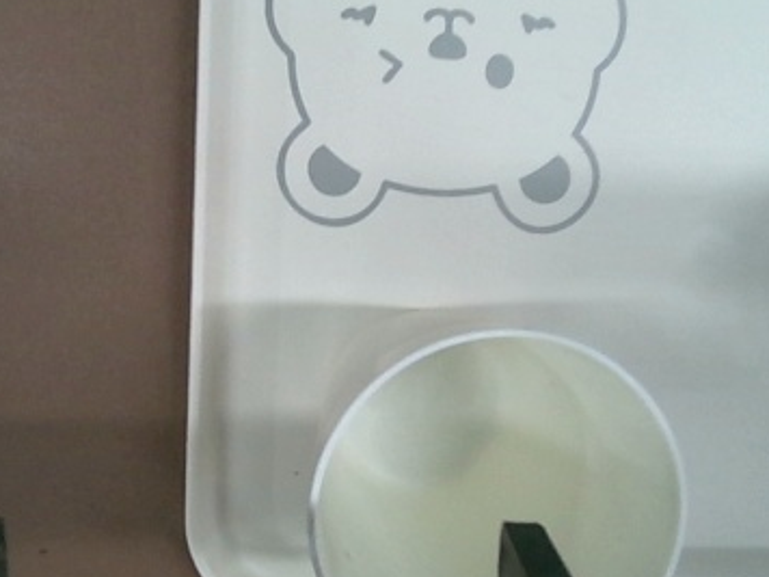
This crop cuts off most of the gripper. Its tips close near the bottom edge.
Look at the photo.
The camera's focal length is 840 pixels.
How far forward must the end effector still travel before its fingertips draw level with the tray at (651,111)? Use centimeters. The tray at (651,111) lies ahead of the gripper tips, along the gripper axis, by 8.9 centimeters.
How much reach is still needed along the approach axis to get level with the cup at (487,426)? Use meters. Depth-wise, along the approach, the cup at (487,426) lies in front of the fingers by 0.085 meters.
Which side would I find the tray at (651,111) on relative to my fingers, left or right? To center on the tray at (651,111), the arm must translate right.
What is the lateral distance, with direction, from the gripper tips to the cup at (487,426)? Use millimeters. The left/right displacement of the cup at (487,426) relative to the tool tip is 64 millimeters to the right.
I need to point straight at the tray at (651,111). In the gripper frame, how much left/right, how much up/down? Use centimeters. The alignment correction needed for the tray at (651,111) in gripper coordinates is 11.1 centimeters to the right and 9.6 centimeters up.
